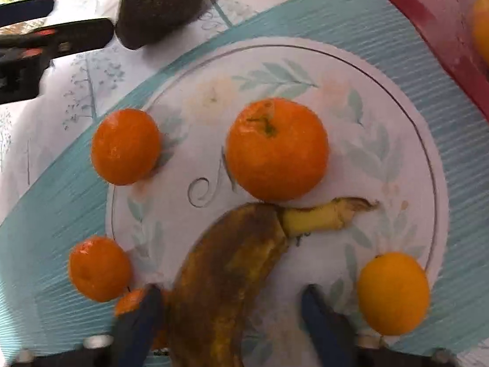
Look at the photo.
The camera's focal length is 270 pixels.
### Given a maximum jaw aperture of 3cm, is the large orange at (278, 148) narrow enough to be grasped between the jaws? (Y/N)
N.

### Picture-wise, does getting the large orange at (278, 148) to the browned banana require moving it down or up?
down

